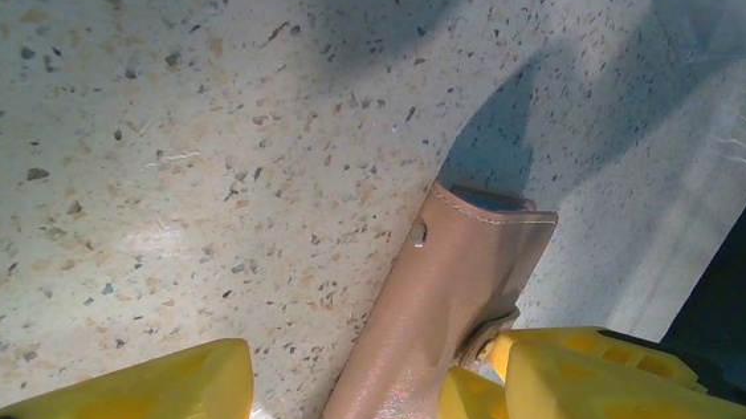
- how far do the fingers have to go forward to get to the card holder at pixel column 437, row 300
Use cm.
- about 5.3 cm
- Looking at the image, is the card holder at pixel column 437, row 300 situated on the gripper's left or right?
- right
